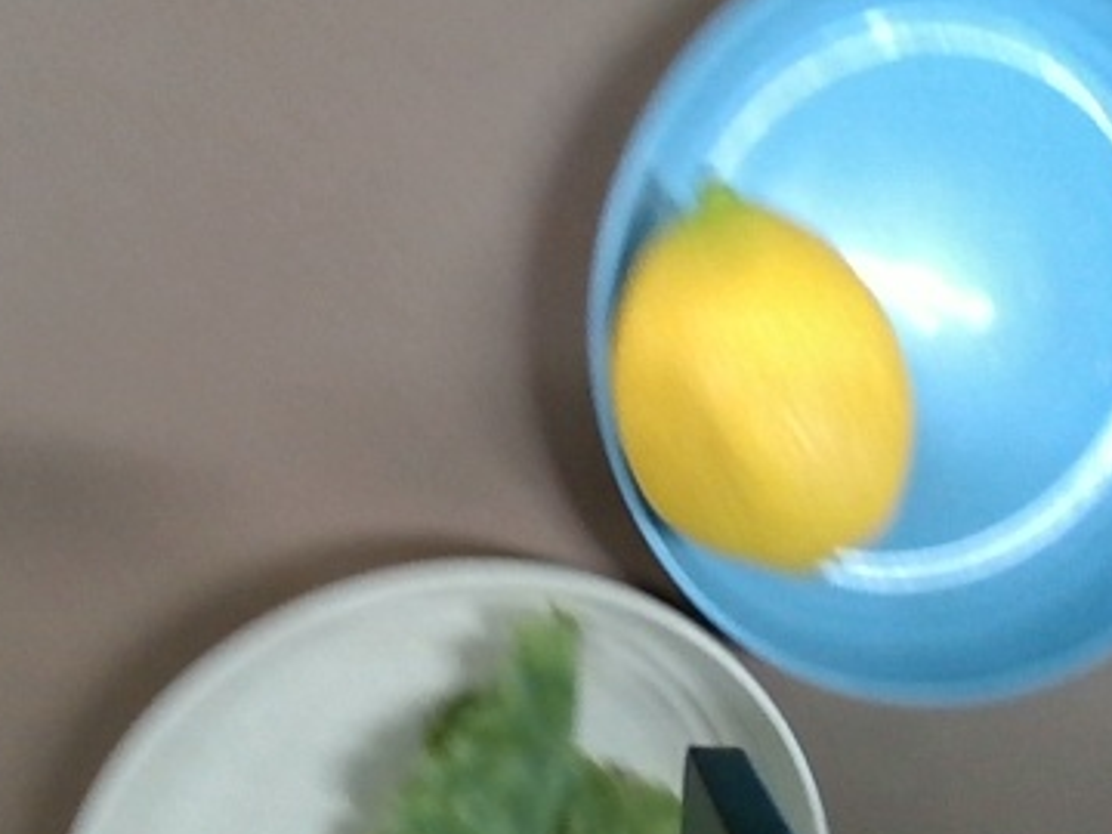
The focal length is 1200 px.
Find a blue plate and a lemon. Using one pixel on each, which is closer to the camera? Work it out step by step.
Blue plate: at (999, 91), depth ≈ 30.1 cm
Lemon: at (758, 369), depth ≈ 24.1 cm
Comparison: 24.1 < 30.1
Answer: lemon
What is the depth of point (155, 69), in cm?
27.8
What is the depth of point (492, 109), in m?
0.292
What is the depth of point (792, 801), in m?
0.300
